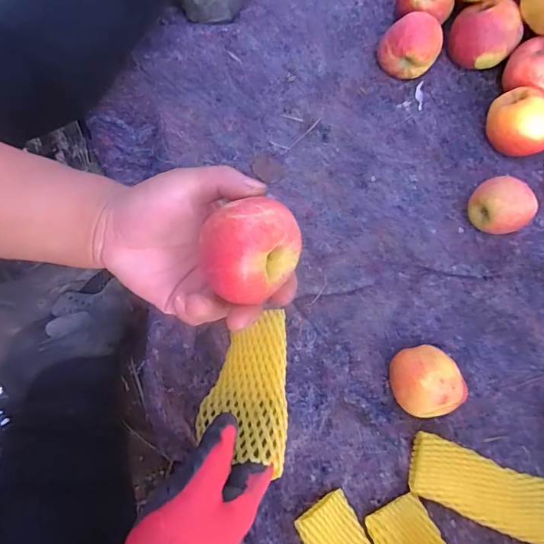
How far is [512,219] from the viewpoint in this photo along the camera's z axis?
52.6 cm

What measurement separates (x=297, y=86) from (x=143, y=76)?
9.07 inches

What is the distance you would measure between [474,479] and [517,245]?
0.885 feet

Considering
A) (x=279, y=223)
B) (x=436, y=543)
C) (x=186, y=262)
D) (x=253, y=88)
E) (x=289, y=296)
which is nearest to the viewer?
(x=279, y=223)

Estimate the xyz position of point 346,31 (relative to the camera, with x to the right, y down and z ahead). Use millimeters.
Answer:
(112, -364, 685)

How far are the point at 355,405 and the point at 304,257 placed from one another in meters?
0.181

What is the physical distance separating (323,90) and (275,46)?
0.345ft

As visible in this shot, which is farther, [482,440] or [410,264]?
[410,264]

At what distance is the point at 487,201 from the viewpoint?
530mm

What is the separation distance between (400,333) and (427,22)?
404mm

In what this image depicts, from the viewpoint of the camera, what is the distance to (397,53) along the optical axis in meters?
0.612

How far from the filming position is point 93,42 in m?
0.529

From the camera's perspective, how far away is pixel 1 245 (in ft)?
1.153

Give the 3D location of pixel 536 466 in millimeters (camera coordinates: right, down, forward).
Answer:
(275, 202, 496)

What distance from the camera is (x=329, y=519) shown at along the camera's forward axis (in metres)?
0.446

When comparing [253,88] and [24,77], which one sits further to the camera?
[253,88]

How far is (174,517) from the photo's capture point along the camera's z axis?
30.4 cm

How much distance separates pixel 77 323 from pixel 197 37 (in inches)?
18.25

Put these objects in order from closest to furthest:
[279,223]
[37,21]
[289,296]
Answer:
[279,223] → [289,296] → [37,21]

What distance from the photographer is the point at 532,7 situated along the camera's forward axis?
57.9 centimetres

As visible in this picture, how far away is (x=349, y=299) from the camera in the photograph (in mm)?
555

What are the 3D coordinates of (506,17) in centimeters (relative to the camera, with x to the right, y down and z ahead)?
(29.5, -32.2, 58.1)

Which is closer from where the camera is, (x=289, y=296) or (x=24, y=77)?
(x=289, y=296)
